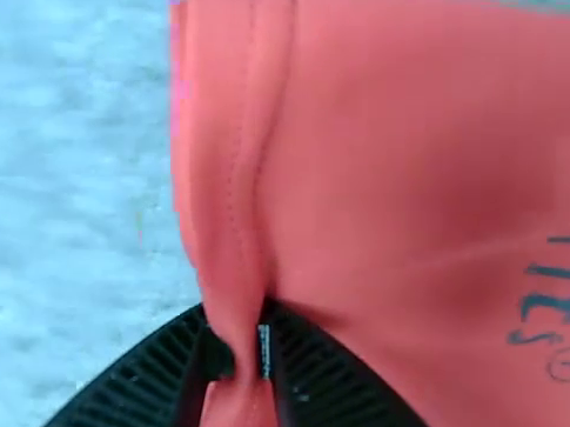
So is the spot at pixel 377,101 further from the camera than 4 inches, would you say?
yes
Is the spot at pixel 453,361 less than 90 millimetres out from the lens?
no
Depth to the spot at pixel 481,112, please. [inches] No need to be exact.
roughly 5 inches
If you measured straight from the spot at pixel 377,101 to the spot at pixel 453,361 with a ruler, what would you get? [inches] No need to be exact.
roughly 3 inches
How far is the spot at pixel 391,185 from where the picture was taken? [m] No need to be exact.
roughly 0.13 metres
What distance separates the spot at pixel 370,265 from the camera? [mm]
roughly 132 millimetres
